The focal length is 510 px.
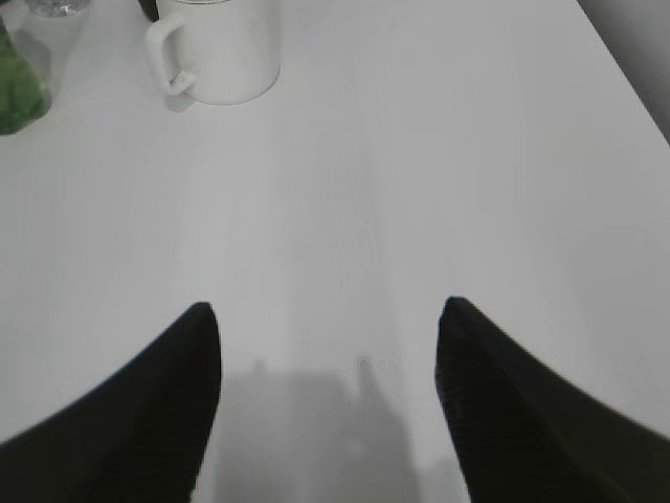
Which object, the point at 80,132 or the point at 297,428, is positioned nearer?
the point at 297,428

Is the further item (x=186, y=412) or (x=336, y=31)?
(x=336, y=31)

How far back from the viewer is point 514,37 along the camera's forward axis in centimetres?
42.0

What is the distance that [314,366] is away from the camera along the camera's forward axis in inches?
10.58

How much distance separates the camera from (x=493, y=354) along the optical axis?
0.093 meters

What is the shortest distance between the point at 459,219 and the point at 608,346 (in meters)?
0.106

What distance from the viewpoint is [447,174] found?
34.0 centimetres

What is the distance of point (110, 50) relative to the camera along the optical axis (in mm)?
440

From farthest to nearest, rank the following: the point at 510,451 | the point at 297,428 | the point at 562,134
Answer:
1. the point at 562,134
2. the point at 297,428
3. the point at 510,451

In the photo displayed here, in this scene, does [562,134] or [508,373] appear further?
[562,134]

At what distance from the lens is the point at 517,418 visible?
81 millimetres

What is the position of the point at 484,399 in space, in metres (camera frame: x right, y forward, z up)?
(0.027, 0.094, -0.031)

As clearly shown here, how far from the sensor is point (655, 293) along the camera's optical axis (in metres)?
0.287

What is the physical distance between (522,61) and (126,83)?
0.313 m

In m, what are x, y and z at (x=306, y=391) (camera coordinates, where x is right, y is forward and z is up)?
(-0.016, 0.262, -0.081)

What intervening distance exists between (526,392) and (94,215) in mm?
315

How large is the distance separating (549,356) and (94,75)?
15.48 inches

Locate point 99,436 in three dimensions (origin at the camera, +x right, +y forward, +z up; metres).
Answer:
(-0.033, 0.072, -0.028)

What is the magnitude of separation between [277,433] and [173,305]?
95 mm

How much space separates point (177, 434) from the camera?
0.091 meters

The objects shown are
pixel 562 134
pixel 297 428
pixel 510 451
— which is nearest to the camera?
pixel 510 451

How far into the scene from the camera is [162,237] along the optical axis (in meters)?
0.320

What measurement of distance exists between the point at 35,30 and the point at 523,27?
1.379ft
